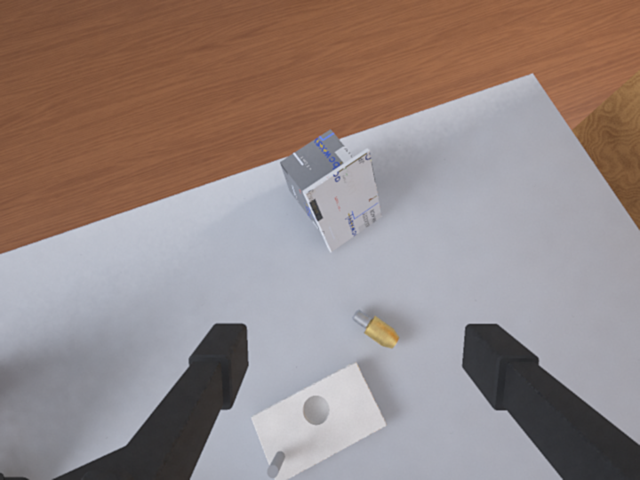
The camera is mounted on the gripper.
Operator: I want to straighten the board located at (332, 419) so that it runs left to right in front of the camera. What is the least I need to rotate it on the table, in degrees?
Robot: 26
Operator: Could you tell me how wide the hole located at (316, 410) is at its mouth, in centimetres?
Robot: 2
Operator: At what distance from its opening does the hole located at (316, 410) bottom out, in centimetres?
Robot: 1
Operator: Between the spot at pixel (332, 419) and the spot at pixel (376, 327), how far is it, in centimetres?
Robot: 7
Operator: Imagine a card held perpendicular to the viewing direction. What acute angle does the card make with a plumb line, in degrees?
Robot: 73
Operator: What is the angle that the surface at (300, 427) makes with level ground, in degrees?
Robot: 0
